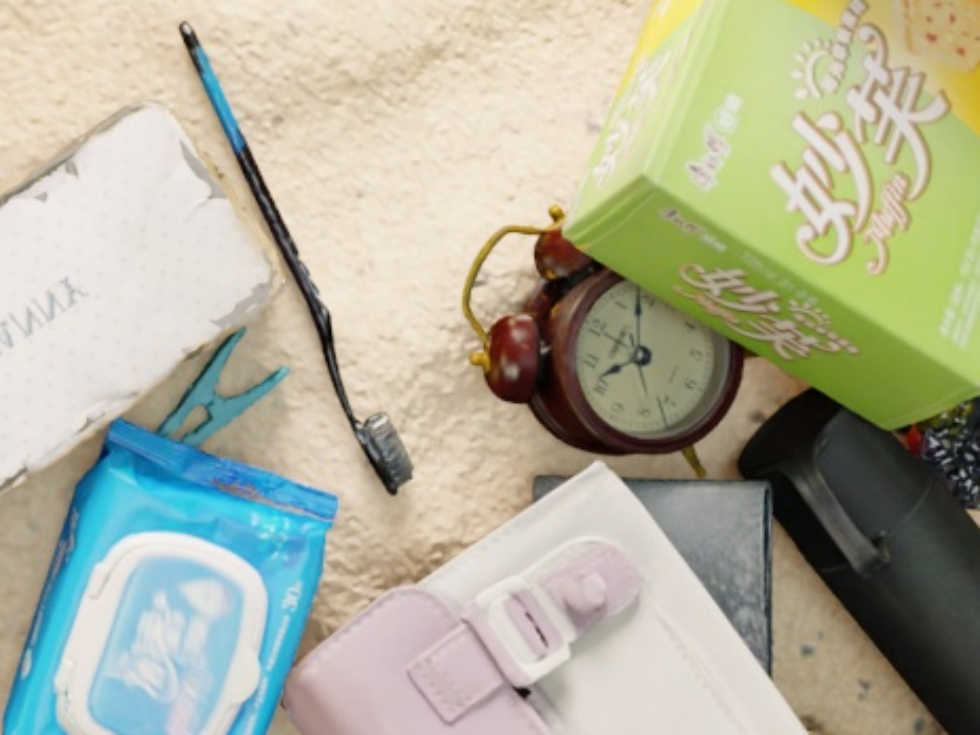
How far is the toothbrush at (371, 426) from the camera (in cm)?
72.8
